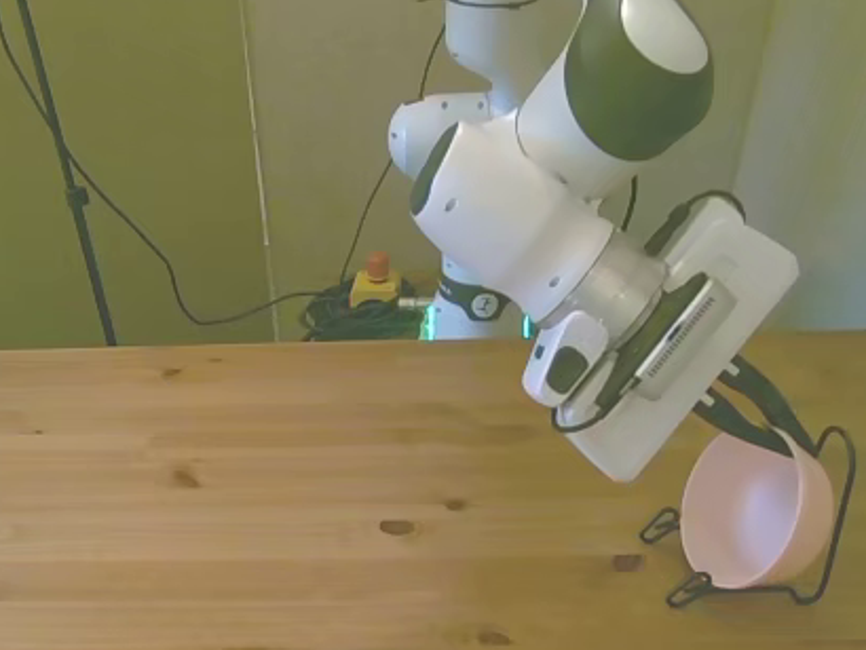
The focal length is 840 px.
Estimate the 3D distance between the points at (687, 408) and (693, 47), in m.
0.23
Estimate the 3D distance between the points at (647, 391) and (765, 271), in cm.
11.2
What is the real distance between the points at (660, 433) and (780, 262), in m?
0.14
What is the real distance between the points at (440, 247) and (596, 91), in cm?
13.9
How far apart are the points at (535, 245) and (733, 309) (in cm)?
14.9
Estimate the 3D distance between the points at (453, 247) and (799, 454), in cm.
28.7
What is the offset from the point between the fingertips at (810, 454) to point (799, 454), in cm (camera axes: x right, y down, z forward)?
-1.3, -0.1, -1.1
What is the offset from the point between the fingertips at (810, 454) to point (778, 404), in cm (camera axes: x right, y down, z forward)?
-3.0, -3.7, -1.5
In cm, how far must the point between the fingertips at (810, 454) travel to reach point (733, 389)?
7.9
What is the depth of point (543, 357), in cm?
59.2
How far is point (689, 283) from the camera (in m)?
0.57
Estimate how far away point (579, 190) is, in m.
0.59
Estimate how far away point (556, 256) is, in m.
0.55
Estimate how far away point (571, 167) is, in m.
0.57
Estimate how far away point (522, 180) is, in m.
0.55
